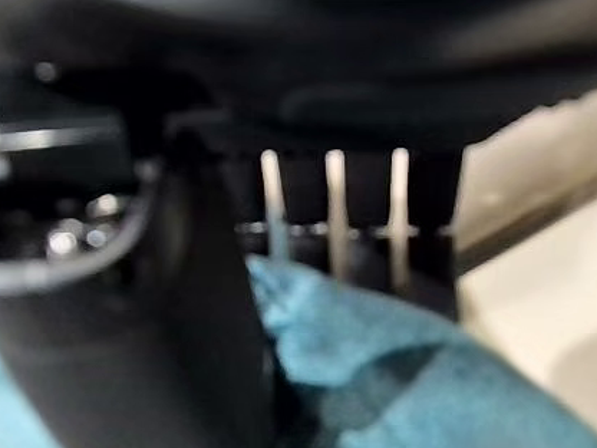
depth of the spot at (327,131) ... 2.6 in
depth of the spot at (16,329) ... 2.5 in
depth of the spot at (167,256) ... 2.6 in
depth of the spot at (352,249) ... 5.5 in
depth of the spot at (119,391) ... 2.8 in
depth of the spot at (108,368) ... 2.7 in
